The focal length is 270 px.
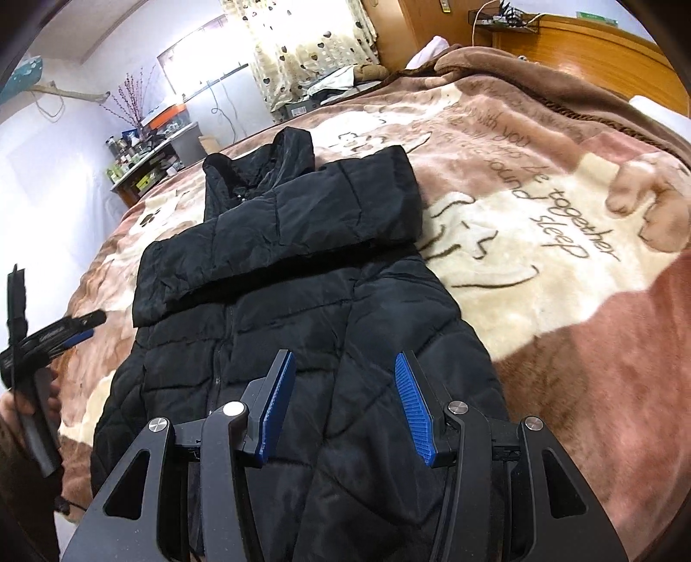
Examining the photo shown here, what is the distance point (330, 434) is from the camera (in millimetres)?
184

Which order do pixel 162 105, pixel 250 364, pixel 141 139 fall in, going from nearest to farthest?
pixel 250 364, pixel 162 105, pixel 141 139

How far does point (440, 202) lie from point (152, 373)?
46.8cm

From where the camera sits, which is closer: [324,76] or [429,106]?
[429,106]

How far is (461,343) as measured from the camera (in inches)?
7.39

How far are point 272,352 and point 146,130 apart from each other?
2.27m

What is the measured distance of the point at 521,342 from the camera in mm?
193

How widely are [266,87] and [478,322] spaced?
1.96 metres

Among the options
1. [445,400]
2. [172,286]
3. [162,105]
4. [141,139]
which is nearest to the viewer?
[445,400]

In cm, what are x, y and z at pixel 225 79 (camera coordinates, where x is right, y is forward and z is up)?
(-88.8, 136.9, 157.8)

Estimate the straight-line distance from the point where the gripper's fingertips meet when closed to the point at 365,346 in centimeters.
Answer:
9.8

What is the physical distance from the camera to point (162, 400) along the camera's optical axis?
0.24 m

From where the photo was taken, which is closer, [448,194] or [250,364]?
[250,364]

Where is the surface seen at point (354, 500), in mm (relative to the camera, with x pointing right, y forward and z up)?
(7, 141, -145)

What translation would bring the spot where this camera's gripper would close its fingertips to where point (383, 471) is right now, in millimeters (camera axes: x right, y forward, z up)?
(26, 21, -87)

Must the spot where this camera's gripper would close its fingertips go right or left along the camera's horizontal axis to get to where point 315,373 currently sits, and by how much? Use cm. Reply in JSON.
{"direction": "left", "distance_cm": 2.6}

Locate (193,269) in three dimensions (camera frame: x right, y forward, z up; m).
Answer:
(-0.208, 0.325, 0.029)

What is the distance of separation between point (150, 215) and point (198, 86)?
141.4cm

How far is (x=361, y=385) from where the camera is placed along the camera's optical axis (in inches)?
7.95

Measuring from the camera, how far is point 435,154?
44.2cm

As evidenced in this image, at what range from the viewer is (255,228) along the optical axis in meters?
0.31

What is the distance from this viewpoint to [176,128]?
1432 millimetres

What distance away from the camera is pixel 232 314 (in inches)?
12.42

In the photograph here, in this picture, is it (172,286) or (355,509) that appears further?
(172,286)

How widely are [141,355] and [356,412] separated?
0.34 m

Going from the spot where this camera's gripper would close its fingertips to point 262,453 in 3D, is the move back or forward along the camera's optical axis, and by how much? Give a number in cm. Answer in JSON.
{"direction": "back", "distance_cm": 6.7}

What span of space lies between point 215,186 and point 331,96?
1348 mm
